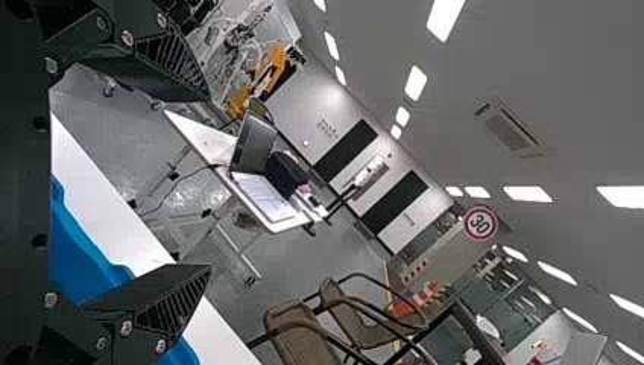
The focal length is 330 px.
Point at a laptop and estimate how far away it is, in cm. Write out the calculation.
Location: (258, 134)
Edges: (244, 115), (270, 220)
Apparent span = √((270 - 244)² + (220 - 115)²) = 108 px
Physical span ≈ 39.0 cm
Depth = focal length · physical span / apparent span = 330 · 39.0 / 108 = 119.2 cm
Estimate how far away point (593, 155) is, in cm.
304.8
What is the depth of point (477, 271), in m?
9.548
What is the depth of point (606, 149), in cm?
285.0
